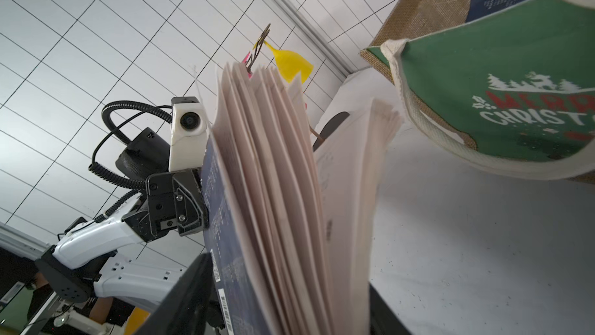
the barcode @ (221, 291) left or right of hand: left
